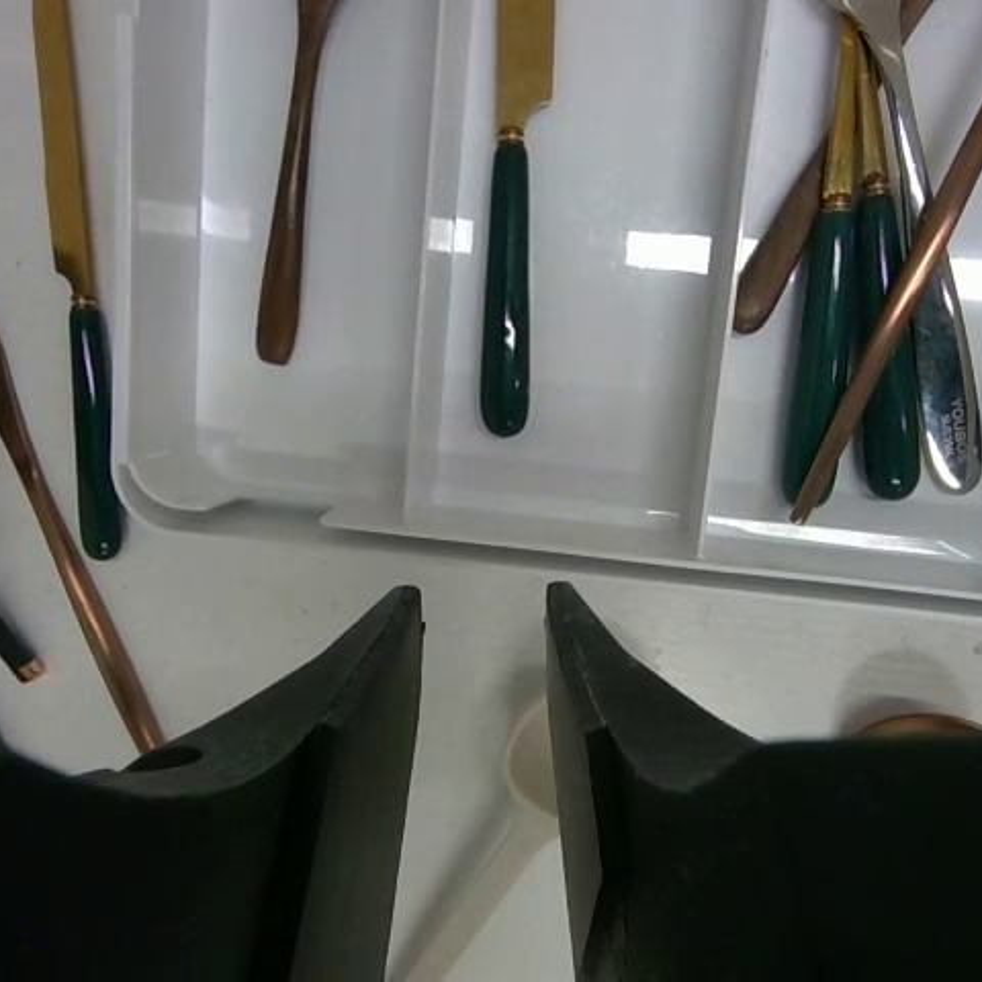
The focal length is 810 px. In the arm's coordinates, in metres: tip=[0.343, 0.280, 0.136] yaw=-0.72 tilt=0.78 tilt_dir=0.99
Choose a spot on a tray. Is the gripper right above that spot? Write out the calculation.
Tray: at (571, 528)
Where the gripper would land: (536, 529)
Offset right in the image ≈ 0.011 m
Offset up in the image ≈ 0.000 m
Image right, in the arm's axes = (cos(yaw), sin(yaw)) = (cos(-0.72), sin(-0.72)) = (0.752, -0.659)
Image up, in the arm's axes = (-sin(yaw), cos(yaw)) = (0.659, 0.752)
Move = offset right * image right + offset up * image up = 0.011 * (0.752, -0.659) + 0.000 * (0.659, 0.752) = (0.008, -0.007) m
New position = tip + move = (0.343, 0.280) + (0.008, -0.007) = (0.351, 0.273) m
Distance to move = sqrt(0.008^2 + (-0.007)^2) = 0.011 m
Lined up (within 0.02 m)? 0.011 < 0.02, so yes
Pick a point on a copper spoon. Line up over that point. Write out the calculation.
Copper spoon: at (289, 205)
Where the gripper would land: (536, 529)
Offset right in the image ≈ -0.072 m
Offset up in the image ≈ 0.097 m
Image right, in the arm's axes = (cos(yaw), sin(yaw)) = (cos(-0.72), sin(-0.72)) = (0.752, -0.659)
Image up, in the arm's axes = (-sin(yaw), cos(yaw)) = (0.659, 0.752)
Move = offset right * image right + offset up * image up = -0.072 * (0.752, -0.659) + 0.097 * (0.659, 0.752) = (0.010, 0.120) m
New position = tip + move = (0.343, 0.280) + (0.010, 0.120) = (0.353, 0.400) m
Distance to move = sqrt(0.010^2 + 0.120^2) = 0.120 m
Already lined up (within 0.02 m)? 0.120 >= 0.02, so no
